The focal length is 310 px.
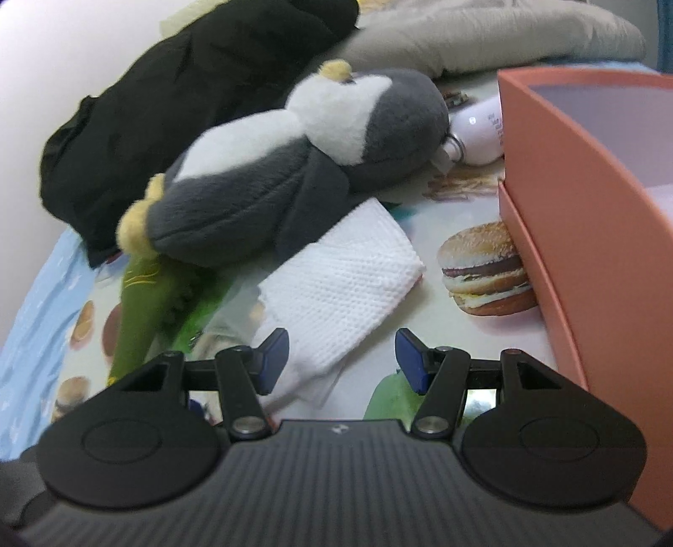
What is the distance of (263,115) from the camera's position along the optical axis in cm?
25.9

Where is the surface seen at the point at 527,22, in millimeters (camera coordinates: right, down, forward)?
(315, -406, 342)

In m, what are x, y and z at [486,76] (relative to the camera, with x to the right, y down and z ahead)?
(0.245, -0.312, 0.423)

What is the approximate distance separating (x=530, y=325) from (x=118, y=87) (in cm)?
66.4

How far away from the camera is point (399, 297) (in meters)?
0.189

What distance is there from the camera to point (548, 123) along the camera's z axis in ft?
0.369

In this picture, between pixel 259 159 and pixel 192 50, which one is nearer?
pixel 259 159

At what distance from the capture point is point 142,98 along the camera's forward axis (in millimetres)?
362

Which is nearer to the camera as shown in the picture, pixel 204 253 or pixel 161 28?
pixel 204 253

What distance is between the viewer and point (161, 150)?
351 mm

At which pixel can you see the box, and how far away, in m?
[589,211], 0.096 m

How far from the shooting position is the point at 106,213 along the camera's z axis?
0.369 metres

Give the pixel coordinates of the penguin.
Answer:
[295,168]

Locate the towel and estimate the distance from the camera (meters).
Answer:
[345,282], 0.203 meters

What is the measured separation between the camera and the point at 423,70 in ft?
1.300

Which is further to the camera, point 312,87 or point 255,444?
point 312,87

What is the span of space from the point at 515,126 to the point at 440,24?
33.0 centimetres

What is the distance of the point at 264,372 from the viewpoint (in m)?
0.097

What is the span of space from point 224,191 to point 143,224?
79 mm

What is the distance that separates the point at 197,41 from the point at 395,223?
0.420 metres
